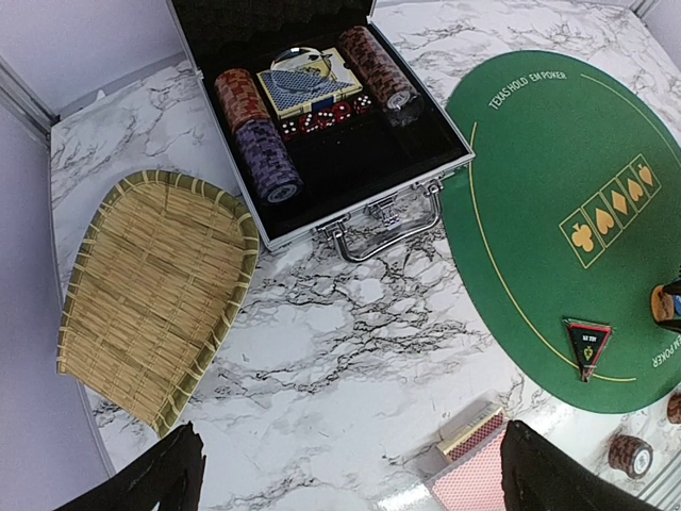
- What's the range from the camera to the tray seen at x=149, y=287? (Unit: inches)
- That's 11.3 in.
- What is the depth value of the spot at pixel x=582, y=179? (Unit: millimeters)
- 350 mm or so.
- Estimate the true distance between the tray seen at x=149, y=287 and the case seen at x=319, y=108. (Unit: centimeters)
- Roughly 23.3 cm.
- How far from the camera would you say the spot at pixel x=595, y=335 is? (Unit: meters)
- Approximately 0.303 m.
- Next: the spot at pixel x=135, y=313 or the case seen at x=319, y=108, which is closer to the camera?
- The spot at pixel x=135, y=313, it seems.
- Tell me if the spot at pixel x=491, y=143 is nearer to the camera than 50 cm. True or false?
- true
